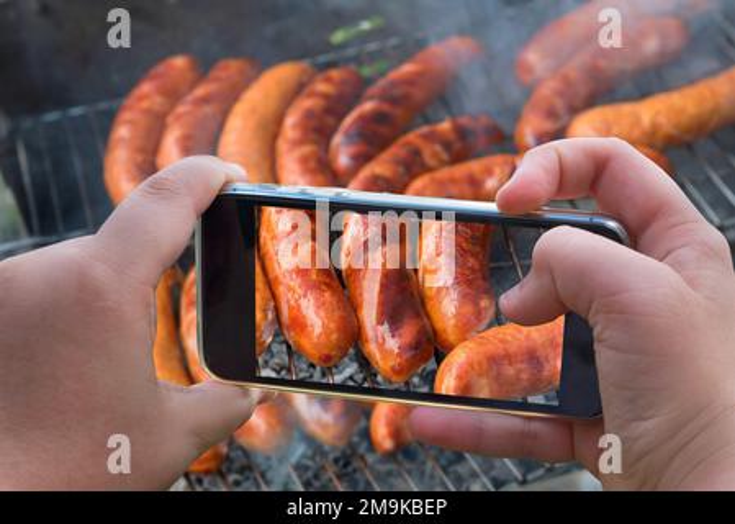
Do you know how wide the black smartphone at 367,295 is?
3 in
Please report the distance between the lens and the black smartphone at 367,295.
17 in
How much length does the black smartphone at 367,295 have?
5 in
